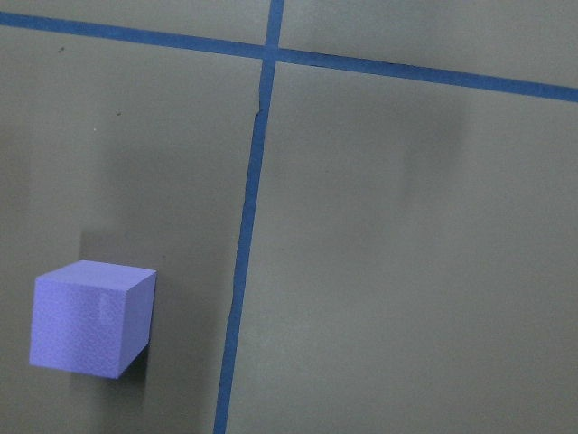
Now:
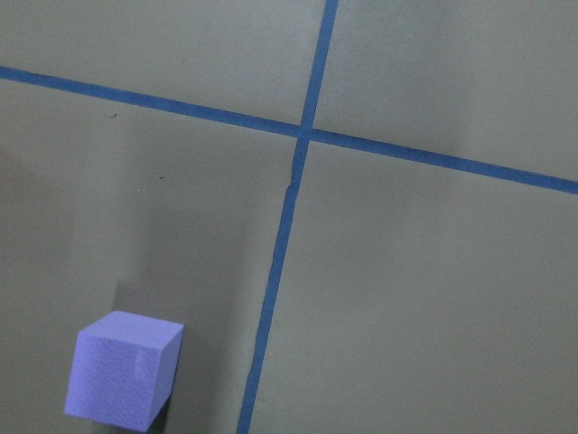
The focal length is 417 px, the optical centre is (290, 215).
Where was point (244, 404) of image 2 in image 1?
[226, 349]
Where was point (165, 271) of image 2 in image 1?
[131, 215]
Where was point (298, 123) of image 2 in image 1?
[262, 43]
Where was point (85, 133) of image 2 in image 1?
[32, 70]
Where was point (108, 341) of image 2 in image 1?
[68, 286]
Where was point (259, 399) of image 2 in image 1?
[241, 343]
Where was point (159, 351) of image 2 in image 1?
[123, 292]
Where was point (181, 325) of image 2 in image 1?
[152, 271]
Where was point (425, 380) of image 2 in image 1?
[415, 312]
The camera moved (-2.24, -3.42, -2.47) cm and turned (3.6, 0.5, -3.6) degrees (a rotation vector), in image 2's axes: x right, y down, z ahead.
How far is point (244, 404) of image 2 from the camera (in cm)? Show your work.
In image 1: (226, 349)
Lens distortion: small
With the camera's turn undone = (226, 349) rotated by (-3.6, -0.5, 3.6) degrees = (211, 374)
Shift in x = 211 - 244 = -33 px
Pixels from centre = 211 - 290 = -79 px
Depth = (focal length * move right - pixels from centre * move ahead) / shift = (417 * (-2.24) - (-79) * (-2.47)) / (-33) = (-934.08 - 195.13) / (-33) = -1129.21 / (-33) = 34.2 cm
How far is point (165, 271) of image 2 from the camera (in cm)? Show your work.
In image 1: (131, 215)
Lens distortion: small
With the camera's turn undone = (131, 215) rotated by (-3.6, -0.5, 3.6) degrees = (126, 231)
Shift in y = 231 - 271 = -40 px
Pixels from centre = 231 - 215 = 16 px
Depth = (focal length * move down - pixels from centre * move ahead) / shift = (417 * (-3.42) - 16 * (-2.47)) / (-40) = (-1426.14 - (-39.52)) / (-40) = -1386.62 / (-40) = 34.7 cm
